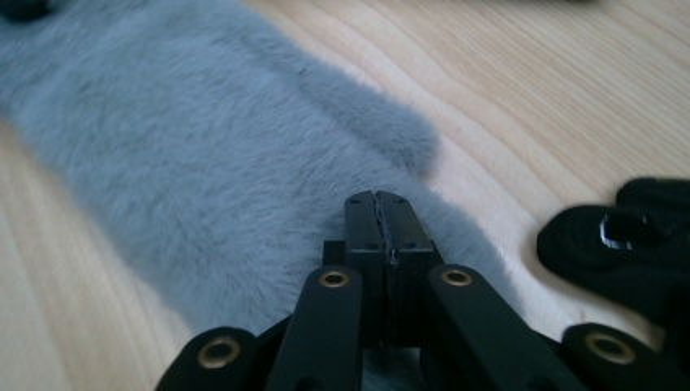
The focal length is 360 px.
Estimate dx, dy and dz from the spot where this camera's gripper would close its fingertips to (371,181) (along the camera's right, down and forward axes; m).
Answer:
(0.000, -0.011, 0.000)

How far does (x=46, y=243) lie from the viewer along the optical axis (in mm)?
124

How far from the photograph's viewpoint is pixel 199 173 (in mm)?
114

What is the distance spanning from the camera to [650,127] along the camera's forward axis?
137 mm

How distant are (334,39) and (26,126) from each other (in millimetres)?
123

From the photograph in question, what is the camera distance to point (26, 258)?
123mm

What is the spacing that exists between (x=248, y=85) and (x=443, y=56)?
0.275 feet

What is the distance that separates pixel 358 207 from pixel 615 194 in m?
0.094

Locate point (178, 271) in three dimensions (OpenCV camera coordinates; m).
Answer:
(-0.046, 0.021, 0.097)

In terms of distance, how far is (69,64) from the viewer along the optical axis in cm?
13.6

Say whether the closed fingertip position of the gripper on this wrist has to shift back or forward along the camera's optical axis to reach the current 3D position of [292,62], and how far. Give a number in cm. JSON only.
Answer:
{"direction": "forward", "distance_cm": 3.2}

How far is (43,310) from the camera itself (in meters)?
0.116

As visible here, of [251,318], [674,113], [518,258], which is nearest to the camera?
[251,318]

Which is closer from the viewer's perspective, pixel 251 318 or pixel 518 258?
pixel 251 318

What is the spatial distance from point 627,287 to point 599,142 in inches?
2.26

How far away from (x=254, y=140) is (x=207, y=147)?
0.052ft

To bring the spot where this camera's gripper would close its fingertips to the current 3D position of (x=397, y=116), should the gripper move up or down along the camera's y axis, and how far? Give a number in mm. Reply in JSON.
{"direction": "up", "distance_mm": 35}

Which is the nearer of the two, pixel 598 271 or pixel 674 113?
pixel 598 271

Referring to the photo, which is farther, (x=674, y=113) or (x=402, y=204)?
(x=674, y=113)

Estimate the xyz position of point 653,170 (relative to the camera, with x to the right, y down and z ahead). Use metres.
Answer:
(0.115, -0.009, 0.130)

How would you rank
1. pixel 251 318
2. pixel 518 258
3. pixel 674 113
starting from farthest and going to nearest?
pixel 674 113 → pixel 518 258 → pixel 251 318

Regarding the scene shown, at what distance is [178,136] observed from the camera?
0.397 ft

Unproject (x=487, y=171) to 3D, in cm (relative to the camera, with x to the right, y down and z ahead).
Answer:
(5.3, -0.9, 13.1)

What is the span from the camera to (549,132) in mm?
137

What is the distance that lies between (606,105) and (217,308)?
16.2 cm

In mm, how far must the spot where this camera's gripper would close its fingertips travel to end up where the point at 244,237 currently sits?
39

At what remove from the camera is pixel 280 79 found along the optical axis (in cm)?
13.8
